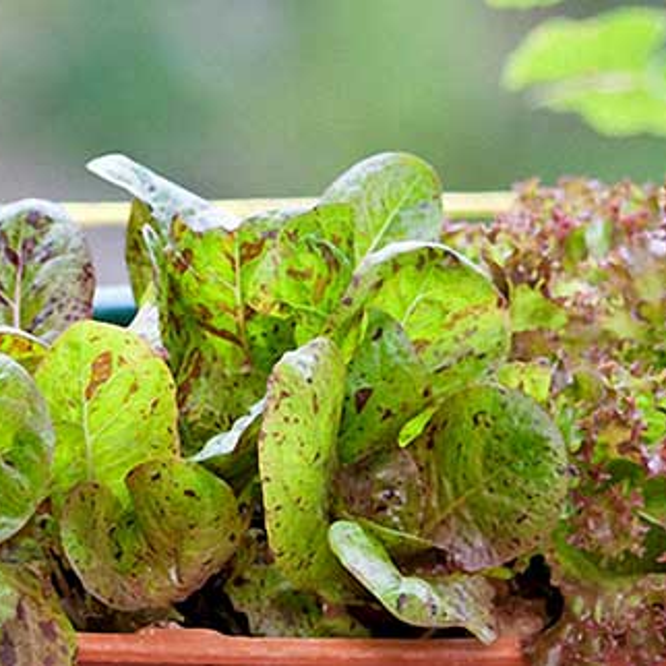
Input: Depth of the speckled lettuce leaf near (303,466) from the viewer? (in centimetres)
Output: Roughly 112.5 centimetres
